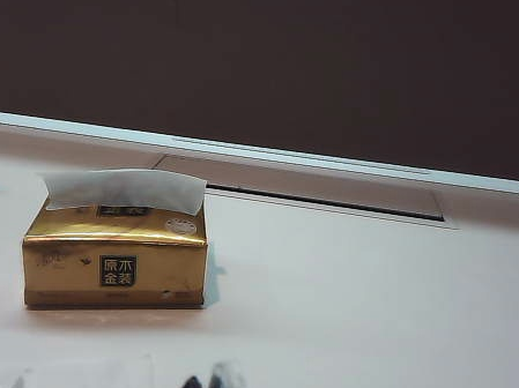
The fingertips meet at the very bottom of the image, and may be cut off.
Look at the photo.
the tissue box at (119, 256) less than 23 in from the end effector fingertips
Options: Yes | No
Yes
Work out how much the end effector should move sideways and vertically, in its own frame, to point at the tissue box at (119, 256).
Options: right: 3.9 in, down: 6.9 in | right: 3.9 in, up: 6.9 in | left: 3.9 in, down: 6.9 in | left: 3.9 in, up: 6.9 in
left: 3.9 in, down: 6.9 in
